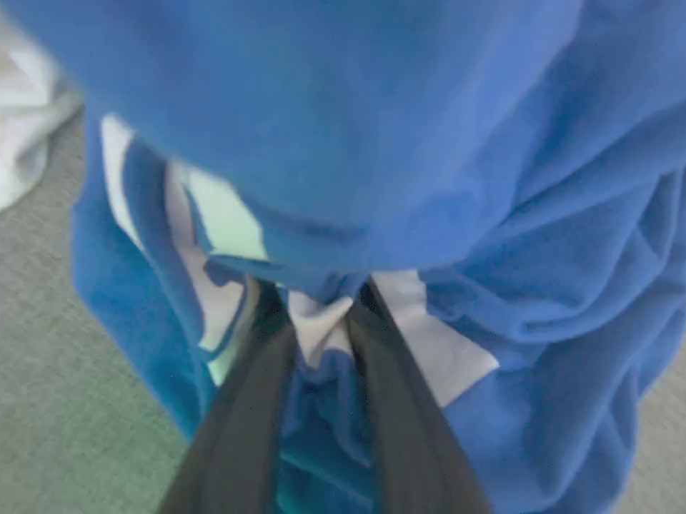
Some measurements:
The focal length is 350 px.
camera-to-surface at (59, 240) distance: 8 centimetres
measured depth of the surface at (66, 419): 8 centimetres
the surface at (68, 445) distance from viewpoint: 8 centimetres
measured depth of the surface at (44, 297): 8 centimetres
